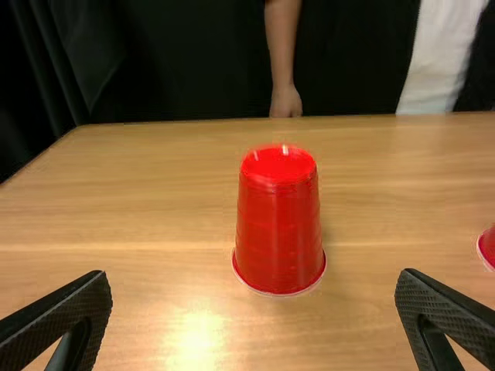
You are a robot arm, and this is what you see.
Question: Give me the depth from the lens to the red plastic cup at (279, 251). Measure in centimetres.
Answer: Around 25.0 cm.

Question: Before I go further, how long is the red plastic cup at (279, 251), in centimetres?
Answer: I'd say 13.3 cm.

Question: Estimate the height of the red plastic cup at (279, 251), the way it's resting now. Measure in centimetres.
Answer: It stands 11.3 cm high.

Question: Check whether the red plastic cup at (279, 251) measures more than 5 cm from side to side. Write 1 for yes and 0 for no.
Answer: 1

